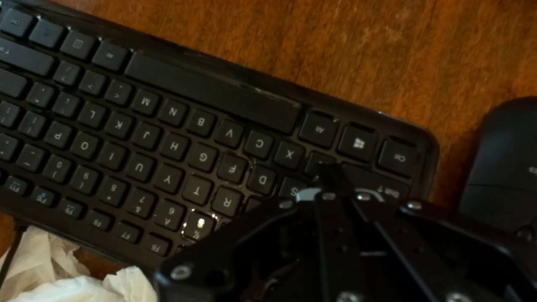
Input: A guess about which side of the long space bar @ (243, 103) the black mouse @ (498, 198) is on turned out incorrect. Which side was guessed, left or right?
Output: Left.
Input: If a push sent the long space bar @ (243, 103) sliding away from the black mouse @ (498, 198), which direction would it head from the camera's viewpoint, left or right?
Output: Left.
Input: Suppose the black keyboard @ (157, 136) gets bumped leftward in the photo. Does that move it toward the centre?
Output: No.
